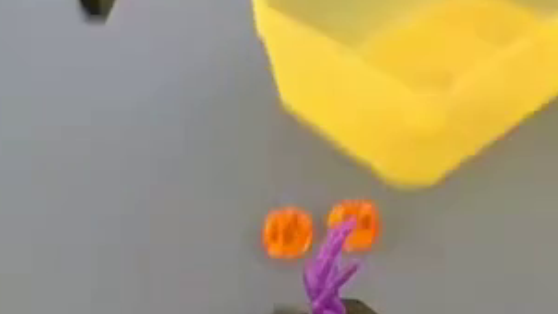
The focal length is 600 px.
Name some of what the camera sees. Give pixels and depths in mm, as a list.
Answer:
- yellow bin (460, 28): 386 mm

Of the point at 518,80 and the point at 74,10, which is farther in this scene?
the point at 74,10

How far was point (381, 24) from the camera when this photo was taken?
0.38 m

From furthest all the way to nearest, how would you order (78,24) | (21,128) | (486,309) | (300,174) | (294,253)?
(78,24) > (21,128) > (300,174) > (294,253) > (486,309)

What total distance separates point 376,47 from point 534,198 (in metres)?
0.14

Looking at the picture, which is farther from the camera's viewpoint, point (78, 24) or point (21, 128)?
point (78, 24)

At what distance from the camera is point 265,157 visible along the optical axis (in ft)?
1.04

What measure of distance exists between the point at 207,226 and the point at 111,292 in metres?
0.06

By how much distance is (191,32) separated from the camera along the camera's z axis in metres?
0.41

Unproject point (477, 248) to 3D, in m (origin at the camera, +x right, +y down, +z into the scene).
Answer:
(0.087, 0.041, 0.266)

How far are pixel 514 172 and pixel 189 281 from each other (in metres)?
0.17

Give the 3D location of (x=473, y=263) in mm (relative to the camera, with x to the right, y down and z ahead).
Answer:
(84, 46, 260)

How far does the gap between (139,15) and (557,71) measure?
0.884 feet

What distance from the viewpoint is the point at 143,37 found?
0.41m

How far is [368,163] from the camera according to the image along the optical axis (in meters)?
0.30

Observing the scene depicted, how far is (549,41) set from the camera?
28.0 cm

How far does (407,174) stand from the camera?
0.29m

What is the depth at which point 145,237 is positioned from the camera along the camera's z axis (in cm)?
28.2
